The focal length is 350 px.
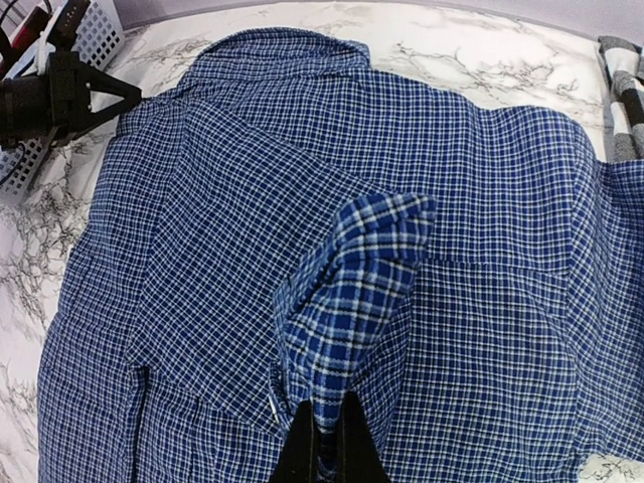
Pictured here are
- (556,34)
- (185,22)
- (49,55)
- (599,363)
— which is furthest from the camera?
(185,22)

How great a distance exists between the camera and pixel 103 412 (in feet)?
0.704

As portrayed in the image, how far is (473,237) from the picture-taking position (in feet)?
0.679

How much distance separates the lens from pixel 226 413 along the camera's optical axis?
0.197 metres

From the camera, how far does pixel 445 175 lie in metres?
0.222

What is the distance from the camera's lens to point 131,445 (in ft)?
0.649

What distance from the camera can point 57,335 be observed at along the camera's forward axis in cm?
23.6

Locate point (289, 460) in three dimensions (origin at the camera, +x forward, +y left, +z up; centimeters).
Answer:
(6.4, 0.5, -4.7)

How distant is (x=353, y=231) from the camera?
8.5cm

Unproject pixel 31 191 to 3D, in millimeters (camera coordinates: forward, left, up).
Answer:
(340, 362, 60)

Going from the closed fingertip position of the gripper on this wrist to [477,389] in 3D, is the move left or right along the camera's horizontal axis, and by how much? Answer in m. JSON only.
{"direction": "right", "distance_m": 0.095}

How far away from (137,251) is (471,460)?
271 millimetres

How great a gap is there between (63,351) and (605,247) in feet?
1.393

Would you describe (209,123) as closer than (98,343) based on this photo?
No

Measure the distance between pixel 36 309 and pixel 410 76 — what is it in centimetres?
42.6

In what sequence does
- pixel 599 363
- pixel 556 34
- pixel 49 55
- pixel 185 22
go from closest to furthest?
pixel 599 363
pixel 49 55
pixel 556 34
pixel 185 22

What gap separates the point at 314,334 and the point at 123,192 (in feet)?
0.799

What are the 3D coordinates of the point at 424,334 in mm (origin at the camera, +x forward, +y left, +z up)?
(195, -66, -57)

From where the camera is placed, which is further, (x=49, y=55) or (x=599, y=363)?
(x=49, y=55)

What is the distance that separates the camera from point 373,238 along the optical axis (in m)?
0.084

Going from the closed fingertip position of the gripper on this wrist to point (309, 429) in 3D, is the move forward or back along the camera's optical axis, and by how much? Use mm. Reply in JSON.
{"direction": "back", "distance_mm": 18}

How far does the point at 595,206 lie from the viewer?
171 mm

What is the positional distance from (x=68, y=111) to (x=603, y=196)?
0.423 meters

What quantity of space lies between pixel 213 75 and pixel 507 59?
0.889 ft

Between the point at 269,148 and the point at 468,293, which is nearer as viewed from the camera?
the point at 468,293

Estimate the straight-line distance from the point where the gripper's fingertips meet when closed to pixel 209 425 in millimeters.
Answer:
140

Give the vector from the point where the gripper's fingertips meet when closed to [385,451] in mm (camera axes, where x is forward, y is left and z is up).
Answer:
(81, -41, -73)
